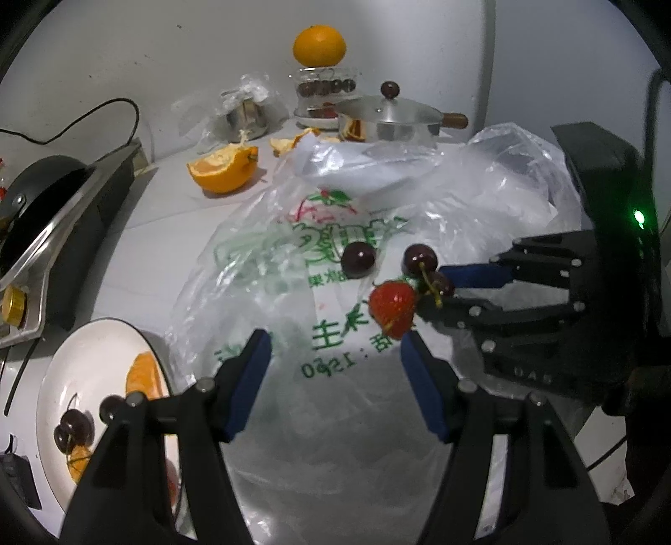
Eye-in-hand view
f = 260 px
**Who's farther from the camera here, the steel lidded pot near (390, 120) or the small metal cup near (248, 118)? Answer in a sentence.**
Of the steel lidded pot near (390, 120) and the small metal cup near (248, 118), the one sitting further away is the small metal cup.

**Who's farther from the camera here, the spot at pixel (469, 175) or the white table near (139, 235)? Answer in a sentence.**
Of the spot at pixel (469, 175) and the white table near (139, 235), the one sitting further away is the white table near (139, 235).

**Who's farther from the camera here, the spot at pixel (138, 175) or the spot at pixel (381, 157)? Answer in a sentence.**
Of the spot at pixel (138, 175) and the spot at pixel (381, 157), the one sitting further away is the spot at pixel (138, 175).

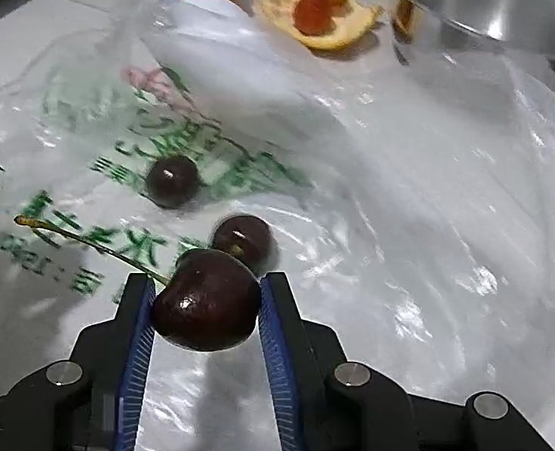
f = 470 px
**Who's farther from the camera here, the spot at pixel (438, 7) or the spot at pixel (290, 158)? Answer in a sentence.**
Of the spot at pixel (438, 7) and the spot at pixel (290, 158), the one sitting further away is the spot at pixel (438, 7).

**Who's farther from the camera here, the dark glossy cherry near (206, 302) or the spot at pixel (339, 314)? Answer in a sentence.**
Of the dark glossy cherry near (206, 302) and the spot at pixel (339, 314), the one sitting further away is the spot at pixel (339, 314).

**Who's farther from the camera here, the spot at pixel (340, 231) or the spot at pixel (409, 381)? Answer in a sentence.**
Of the spot at pixel (340, 231) and the spot at pixel (409, 381), the one sitting further away is the spot at pixel (340, 231).

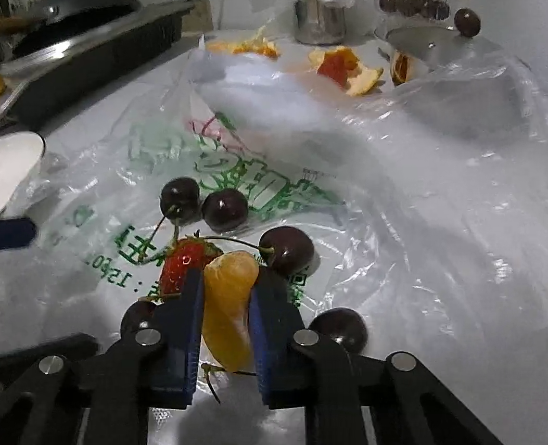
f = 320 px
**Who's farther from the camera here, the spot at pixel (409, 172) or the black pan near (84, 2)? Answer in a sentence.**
Of the spot at pixel (409, 172) and the black pan near (84, 2), the one sitting further away is the black pan near (84, 2).

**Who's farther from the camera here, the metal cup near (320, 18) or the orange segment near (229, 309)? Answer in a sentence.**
Of the metal cup near (320, 18) and the orange segment near (229, 309), the one sitting further away is the metal cup.

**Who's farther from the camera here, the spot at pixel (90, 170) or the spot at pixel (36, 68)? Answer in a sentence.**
Of the spot at pixel (90, 170) and the spot at pixel (36, 68), the one sitting further away is the spot at pixel (36, 68).

